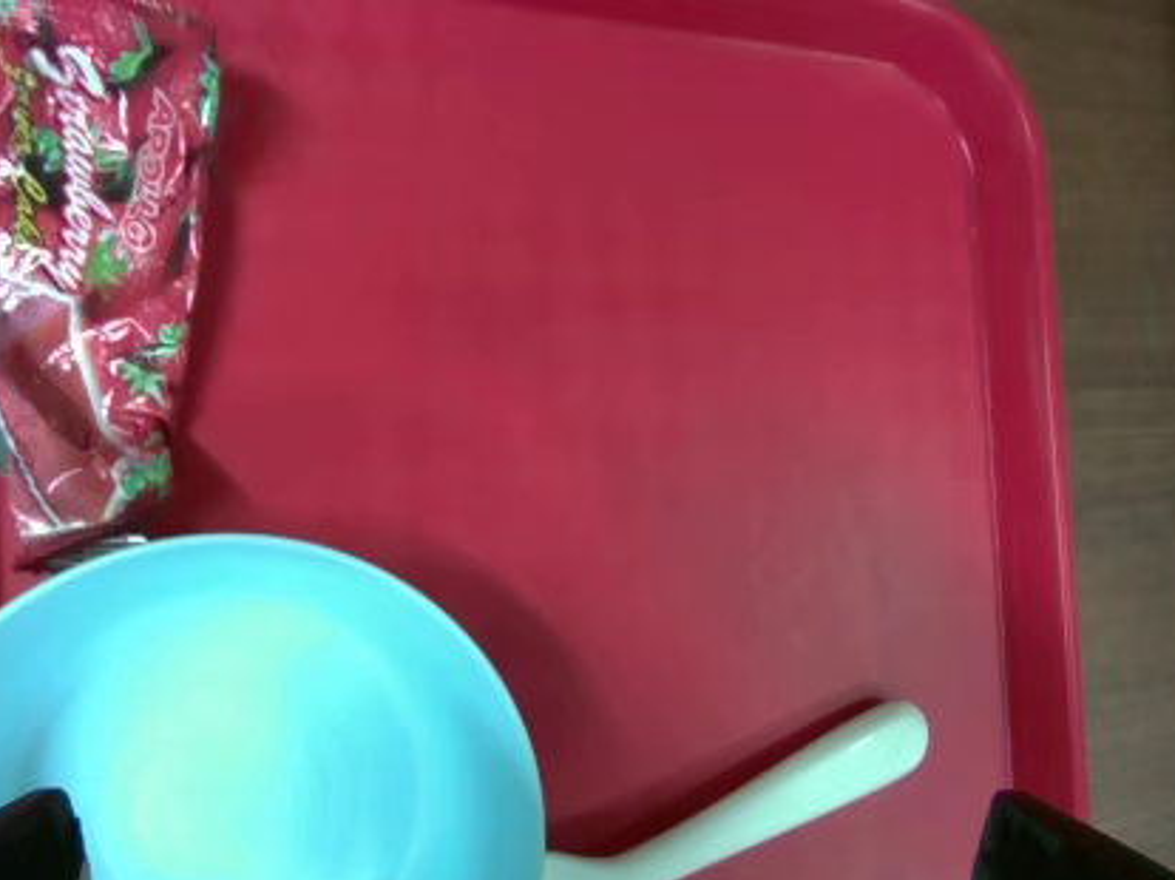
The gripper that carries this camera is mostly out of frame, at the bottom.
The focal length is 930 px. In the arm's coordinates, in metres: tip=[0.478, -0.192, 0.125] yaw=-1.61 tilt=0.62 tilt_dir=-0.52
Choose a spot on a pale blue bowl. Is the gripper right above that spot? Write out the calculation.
Pale blue bowl: pixel (262, 711)
Where the gripper would land: (363, 697)
Gap right in the image ≈ -0.023 m
Gap up in the image ≈ -0.003 m
Image right, in the arm's axes = (cos(yaw), sin(yaw)) = (cos(-1.61), sin(-1.61)) = (-0.039, -0.999)
Image up, in the arm's axes = (-sin(yaw), cos(yaw)) = (0.999, -0.039)
Move = gap right · image right + gap up · image up = -0.023 · (-0.039, -0.999) + (-0.003) · (0.999, -0.039) = (-0.002, 0.023) m
New position = tip + move = (0.478, -0.192) + (-0.002, 0.023) = (0.476, -0.169) m
Length of the move = √((-0.002)² + 0.023²) = 0.023 m
Lined up (within 0.02 m)? 0.023 ≥ 0.02, so no
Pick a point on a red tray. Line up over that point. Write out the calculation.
Red tray: pixel (628, 367)
Where the gripper would land: (363, 697)
Gap right in the image ≈ 0.068 m
Gap up in the image ≈ 0.085 m
Image right, in the arm's axes = (cos(yaw), sin(yaw)) = (cos(-1.61), sin(-1.61)) = (-0.039, -0.999)
Image up, in the arm's axes = (-sin(yaw), cos(yaw)) = (0.999, -0.039)
Move = gap right · image right + gap up · image up = 0.068 · (-0.039, -0.999) + 0.085 · (0.999, -0.039) = (0.082, -0.071) m
New position = tip + move = (0.478, -0.192) + (0.082, -0.071) = (0.560, -0.263) m
Length of the move = √(0.082² + (-0.071)²) = 0.108 m
Already lined up (within 0.02 m)? 0.108 ≥ 0.02, so no
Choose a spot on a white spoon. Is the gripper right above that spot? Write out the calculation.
White spoon: pixel (861, 756)
Where the gripper would land: (363, 697)
Gap right in the image ≈ 0.135 m
Gap up in the image ≈ -0.020 m
Image right, in the arm's axes = (cos(yaw), sin(yaw)) = (cos(-1.61), sin(-1.61)) = (-0.039, -0.999)
Image up, in the arm's axes = (-sin(yaw), cos(yaw)) = (0.999, -0.039)
Move = gap right · image right + gap up · image up = 0.135 · (-0.039, -0.999) + (-0.020) · (0.999, -0.039) = (-0.025, -0.134) m
New position = tip + move = (0.478, -0.192) + (-0.025, -0.134) = (0.453, -0.326) m
Length of the move = √((-0.025)² + (-0.134)²) = 0.136 m
Lined up (within 0.02 m)? 0.136 ≥ 0.02, so no
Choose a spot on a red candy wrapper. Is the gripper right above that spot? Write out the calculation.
Red candy wrapper: pixel (66, 183)
Where the gripper would land: (363, 697)
Gap right in the image ≈ -0.066 m
Gap up in the image ≈ 0.109 m
Image right, in the arm's axes = (cos(yaw), sin(yaw)) = (cos(-1.61), sin(-1.61)) = (-0.039, -0.999)
Image up, in the arm's axes = (-sin(yaw), cos(yaw)) = (0.999, -0.039)
Move = gap right · image right + gap up · image up = -0.066 · (-0.039, -0.999) + 0.109 · (0.999, -0.039) = (0.111, 0.062) m
New position = tip + move = (0.478, -0.192) + (0.111, 0.062) = (0.589, -0.130) m
Length of the move = √(0.111² + 0.062²) = 0.127 m
Lined up (within 0.02 m)? 0.127 ≥ 0.02, so no
